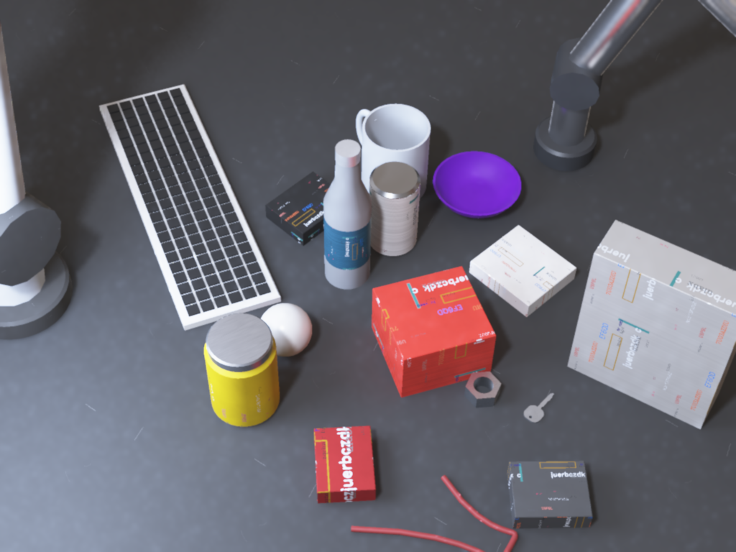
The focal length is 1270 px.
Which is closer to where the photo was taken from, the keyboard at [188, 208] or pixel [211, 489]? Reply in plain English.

Going with pixel [211, 489].

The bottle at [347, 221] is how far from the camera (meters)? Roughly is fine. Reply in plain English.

About 1.6 metres.

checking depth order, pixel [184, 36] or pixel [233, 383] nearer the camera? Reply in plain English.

It looks like pixel [233, 383] is nearer.

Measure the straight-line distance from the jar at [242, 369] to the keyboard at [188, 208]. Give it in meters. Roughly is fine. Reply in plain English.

Estimated: 0.4 metres.

